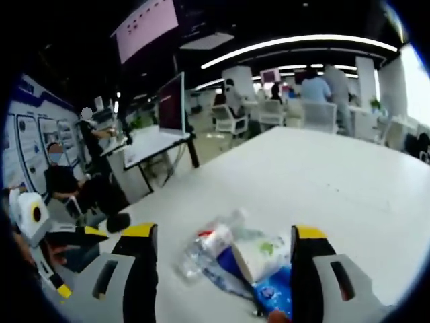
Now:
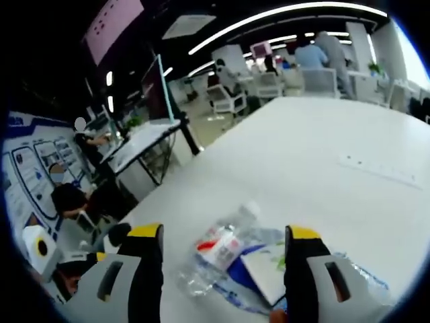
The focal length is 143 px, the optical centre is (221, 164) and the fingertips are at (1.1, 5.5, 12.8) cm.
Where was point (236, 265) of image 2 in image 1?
[226, 256]
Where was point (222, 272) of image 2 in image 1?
[212, 260]
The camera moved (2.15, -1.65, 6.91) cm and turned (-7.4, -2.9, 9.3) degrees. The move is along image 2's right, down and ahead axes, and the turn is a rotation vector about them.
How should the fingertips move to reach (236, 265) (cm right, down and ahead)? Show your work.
Same point in image 1: (226, 256)
Lens distortion: too large to triangulate
Depth ≈ 17.1 cm
Right of the camera ≈ 2.1 cm
Down from the camera ≈ 14.8 cm
From the fingertips = (right, down, depth) - fingertips = (2.1, 14.8, 17.1) - (1.1, 5.5, 12.8) = (1.0, 9.3, 4.3) cm
Between the fingers? no
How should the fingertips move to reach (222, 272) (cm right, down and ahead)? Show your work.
Same point in image 1: (212, 260)
Lens distortion: too large to triangulate
Depth ≈ 17.2 cm
Right of the camera ≈ 0.0 cm
Down from the camera ≈ 16.4 cm
From the fingertips = (right, down, depth) - fingertips = (0.0, 16.4, 17.2) - (1.1, 5.5, 12.8) = (-1.1, 10.9, 4.4) cm
Between the fingers? no
